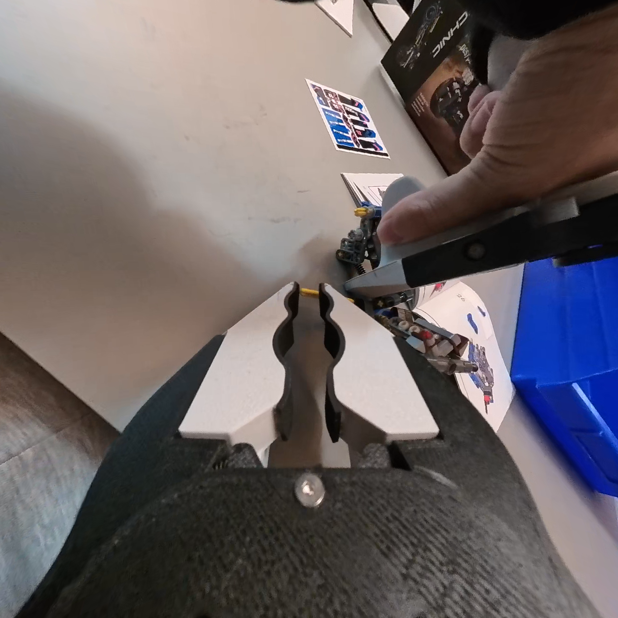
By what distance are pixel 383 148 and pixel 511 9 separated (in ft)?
0.81

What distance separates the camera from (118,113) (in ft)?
0.46

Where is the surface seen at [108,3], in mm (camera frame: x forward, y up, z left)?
(157, 185, 121)

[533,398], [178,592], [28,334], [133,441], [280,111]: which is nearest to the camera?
[178,592]

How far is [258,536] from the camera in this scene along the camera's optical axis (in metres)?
0.04

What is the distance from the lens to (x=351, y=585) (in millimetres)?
39

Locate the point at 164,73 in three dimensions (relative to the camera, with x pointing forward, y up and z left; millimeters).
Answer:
(163, 148, 91)

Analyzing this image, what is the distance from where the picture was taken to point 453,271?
104 millimetres

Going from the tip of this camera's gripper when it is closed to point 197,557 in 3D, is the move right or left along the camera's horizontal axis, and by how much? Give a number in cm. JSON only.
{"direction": "left", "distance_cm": 1.8}

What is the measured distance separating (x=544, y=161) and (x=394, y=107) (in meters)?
0.34

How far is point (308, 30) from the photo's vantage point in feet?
0.92

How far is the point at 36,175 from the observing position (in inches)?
4.39

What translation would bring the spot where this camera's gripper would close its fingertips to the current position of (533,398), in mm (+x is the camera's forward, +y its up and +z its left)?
(115, -107, -232)

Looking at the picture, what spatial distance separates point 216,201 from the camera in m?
0.15

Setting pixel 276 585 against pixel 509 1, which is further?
pixel 509 1

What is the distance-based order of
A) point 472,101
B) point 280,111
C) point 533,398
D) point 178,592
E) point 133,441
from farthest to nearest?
point 533,398 → point 280,111 → point 472,101 → point 133,441 → point 178,592

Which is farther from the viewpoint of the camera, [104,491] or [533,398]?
[533,398]

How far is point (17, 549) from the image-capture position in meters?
0.09

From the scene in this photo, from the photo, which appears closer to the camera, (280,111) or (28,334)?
(28,334)

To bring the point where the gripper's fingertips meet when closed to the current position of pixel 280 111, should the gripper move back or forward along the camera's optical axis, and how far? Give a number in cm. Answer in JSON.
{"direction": "forward", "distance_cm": 6.0}

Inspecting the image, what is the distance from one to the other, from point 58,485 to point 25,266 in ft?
0.29

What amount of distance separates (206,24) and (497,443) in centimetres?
30.8

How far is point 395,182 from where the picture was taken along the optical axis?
0.14 metres

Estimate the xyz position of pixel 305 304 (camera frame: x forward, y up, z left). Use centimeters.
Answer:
(16.7, 0.3, 0.2)

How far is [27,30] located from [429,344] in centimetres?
25.7

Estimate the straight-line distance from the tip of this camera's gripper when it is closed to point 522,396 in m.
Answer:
0.28

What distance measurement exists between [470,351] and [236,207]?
0.747 ft
